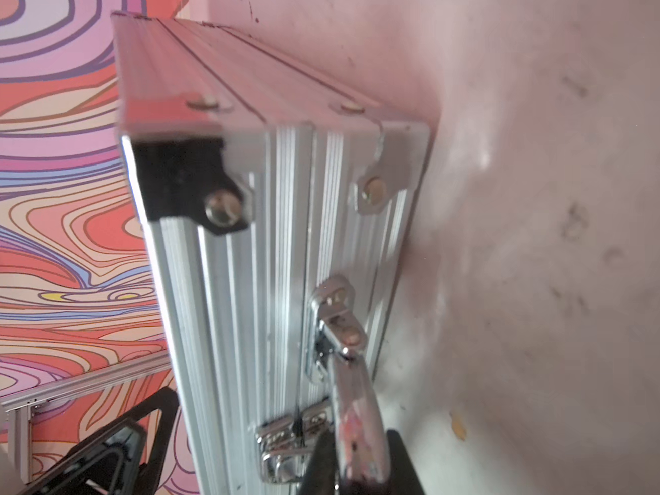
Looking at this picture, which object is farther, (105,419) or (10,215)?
(105,419)

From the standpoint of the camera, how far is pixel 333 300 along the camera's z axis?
0.093 m

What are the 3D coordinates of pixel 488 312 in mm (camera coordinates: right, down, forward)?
(38, 15, 77)

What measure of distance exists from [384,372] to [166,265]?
0.274ft

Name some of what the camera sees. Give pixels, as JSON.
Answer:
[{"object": "shut latch", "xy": [281, 446]}]

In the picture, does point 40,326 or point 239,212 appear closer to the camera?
point 239,212

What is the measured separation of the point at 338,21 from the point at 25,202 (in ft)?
1.742

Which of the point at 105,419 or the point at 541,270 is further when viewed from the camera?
the point at 105,419

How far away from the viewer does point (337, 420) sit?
0.264 ft

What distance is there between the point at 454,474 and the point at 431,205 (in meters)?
0.076

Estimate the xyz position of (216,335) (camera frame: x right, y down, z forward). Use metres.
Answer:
(-0.028, 0.021, 0.088)

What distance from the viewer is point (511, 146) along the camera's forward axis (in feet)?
0.217

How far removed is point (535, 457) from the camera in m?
0.072

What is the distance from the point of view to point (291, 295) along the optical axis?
0.089 meters

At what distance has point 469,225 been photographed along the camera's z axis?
0.079 metres

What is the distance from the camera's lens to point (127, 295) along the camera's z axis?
68.1 centimetres

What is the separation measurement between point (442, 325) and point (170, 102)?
8.3cm

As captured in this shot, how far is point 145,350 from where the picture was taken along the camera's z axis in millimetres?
856
